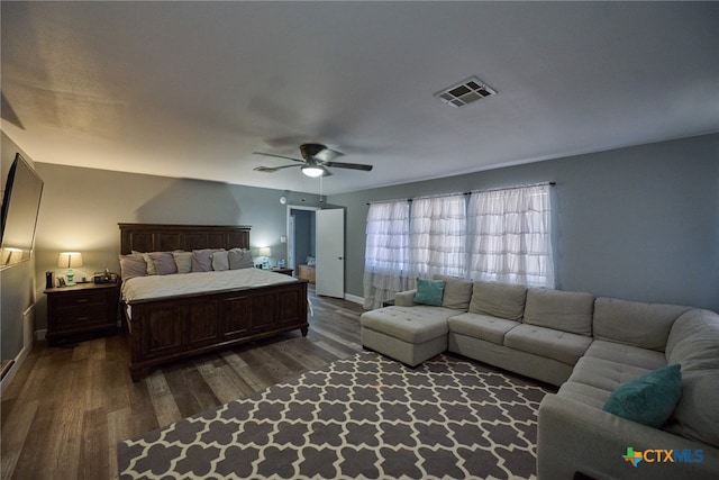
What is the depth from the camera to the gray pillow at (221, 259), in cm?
496.9
